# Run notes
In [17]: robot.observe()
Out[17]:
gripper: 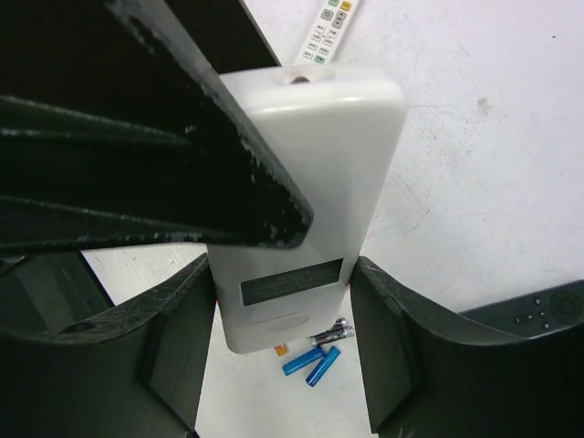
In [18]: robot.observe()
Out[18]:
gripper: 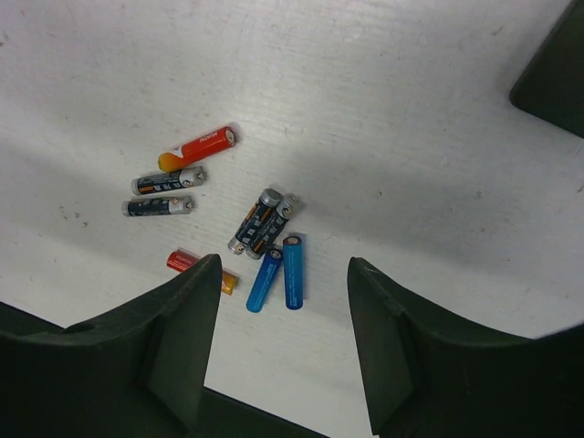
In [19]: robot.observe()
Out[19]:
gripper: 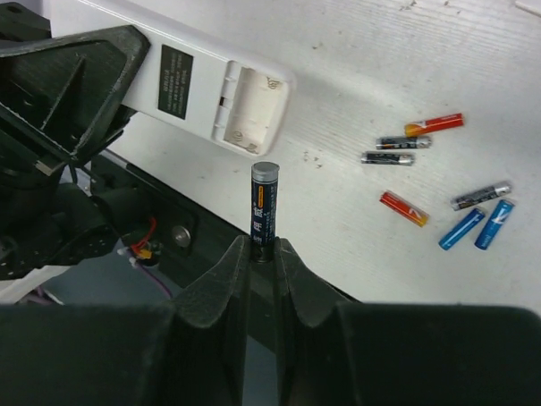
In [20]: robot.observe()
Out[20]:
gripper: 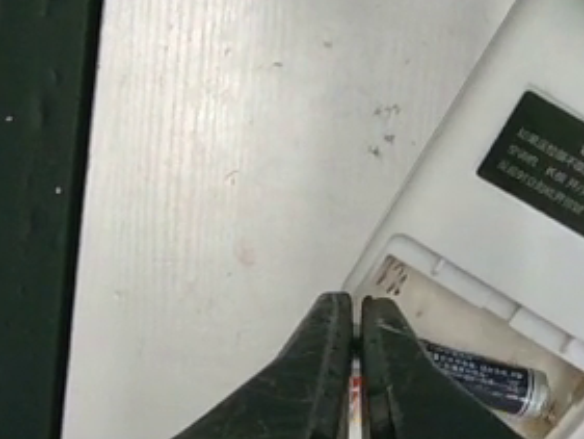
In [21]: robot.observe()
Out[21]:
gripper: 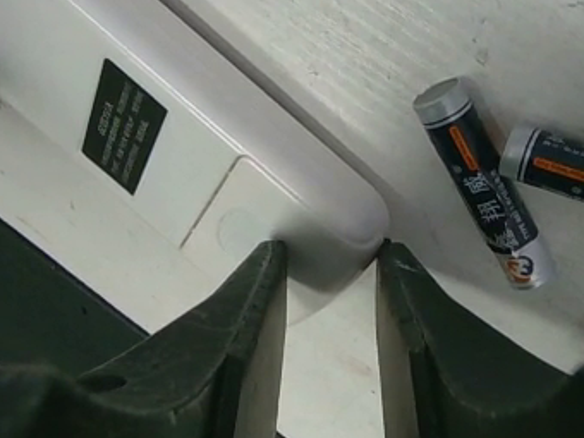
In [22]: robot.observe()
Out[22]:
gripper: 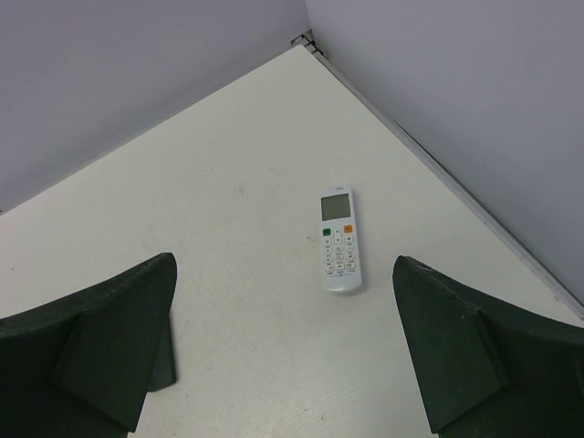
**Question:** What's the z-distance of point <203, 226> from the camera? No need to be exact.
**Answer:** 0.52 m.

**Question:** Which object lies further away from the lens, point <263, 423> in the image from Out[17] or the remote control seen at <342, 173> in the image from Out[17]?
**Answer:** Point <263, 423> in the image from Out[17].

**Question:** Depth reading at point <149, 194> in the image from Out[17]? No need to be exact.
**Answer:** 0.07 m.

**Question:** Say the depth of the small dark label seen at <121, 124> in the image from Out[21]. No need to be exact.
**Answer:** 0.15 m.

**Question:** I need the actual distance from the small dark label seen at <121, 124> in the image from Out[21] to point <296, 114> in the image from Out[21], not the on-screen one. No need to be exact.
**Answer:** 0.04 m.

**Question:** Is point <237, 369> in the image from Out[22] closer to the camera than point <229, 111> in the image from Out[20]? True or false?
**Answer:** False.

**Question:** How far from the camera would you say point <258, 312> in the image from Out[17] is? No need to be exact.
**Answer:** 0.13 m.

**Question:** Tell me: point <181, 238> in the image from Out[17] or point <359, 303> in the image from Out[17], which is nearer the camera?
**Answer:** Point <181, 238> in the image from Out[17].

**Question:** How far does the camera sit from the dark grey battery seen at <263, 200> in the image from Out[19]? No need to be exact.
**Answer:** 0.13 m.

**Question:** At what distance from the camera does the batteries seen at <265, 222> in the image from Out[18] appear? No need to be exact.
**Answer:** 0.18 m.

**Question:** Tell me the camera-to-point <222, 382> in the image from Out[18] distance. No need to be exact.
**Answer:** 0.27 m.

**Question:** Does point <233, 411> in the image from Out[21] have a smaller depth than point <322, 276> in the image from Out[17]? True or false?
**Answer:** True.

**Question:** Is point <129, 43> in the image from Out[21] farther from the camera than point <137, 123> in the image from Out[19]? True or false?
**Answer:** False.

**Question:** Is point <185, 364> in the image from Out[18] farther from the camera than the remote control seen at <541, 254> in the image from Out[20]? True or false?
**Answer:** False.

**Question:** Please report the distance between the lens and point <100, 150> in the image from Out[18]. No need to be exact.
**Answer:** 0.20 m.

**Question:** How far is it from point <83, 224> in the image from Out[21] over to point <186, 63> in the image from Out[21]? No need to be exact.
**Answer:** 0.11 m.

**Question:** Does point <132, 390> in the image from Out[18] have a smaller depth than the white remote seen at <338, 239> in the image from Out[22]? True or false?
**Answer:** True.

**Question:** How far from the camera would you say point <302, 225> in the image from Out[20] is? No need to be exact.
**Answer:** 0.33 m.

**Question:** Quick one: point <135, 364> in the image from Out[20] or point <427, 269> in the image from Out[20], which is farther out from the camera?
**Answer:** Point <135, 364> in the image from Out[20].

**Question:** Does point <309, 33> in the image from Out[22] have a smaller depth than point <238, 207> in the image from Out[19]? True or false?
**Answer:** False.

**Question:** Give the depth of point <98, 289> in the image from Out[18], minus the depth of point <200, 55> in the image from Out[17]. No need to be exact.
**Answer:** 0.20 m.

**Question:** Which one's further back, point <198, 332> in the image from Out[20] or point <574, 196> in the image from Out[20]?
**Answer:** Point <198, 332> in the image from Out[20].

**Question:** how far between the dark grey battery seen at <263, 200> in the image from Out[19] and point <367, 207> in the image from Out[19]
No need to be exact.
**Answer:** 0.22 m.

